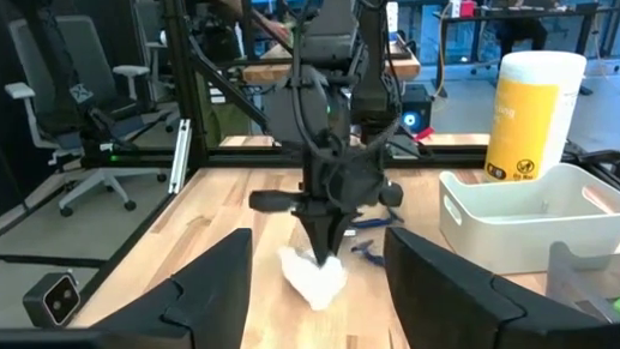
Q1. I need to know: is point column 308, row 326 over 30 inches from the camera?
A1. No.

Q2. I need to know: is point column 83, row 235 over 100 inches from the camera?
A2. No.

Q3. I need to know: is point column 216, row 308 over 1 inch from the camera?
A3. Yes.

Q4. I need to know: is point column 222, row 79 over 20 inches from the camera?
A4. Yes.

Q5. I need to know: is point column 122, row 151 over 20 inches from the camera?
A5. Yes.

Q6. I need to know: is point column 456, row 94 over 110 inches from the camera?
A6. Yes.

